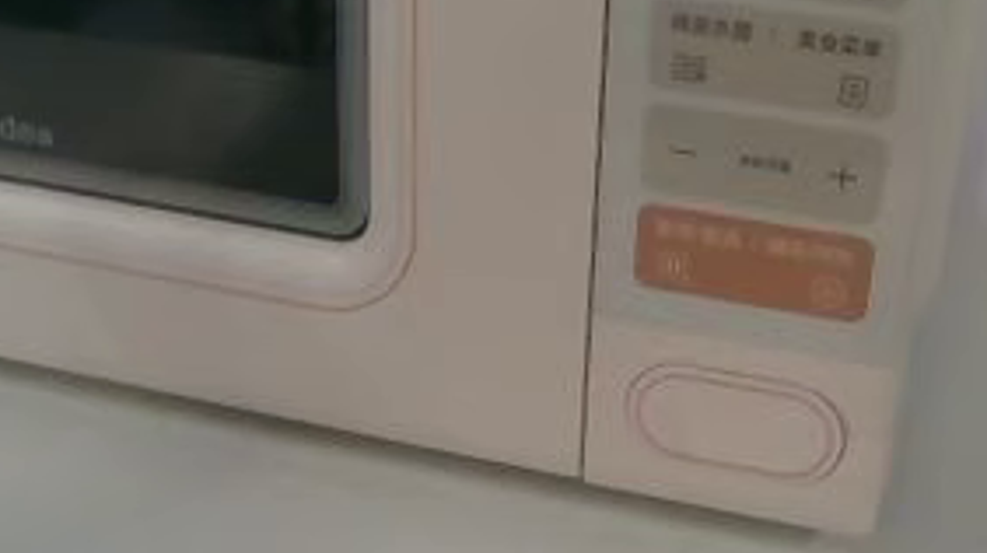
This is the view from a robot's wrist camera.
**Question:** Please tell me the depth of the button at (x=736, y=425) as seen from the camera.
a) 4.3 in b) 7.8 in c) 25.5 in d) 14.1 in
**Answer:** d) 14.1 in

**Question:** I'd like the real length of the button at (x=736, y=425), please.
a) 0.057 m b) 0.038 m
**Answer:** a) 0.057 m

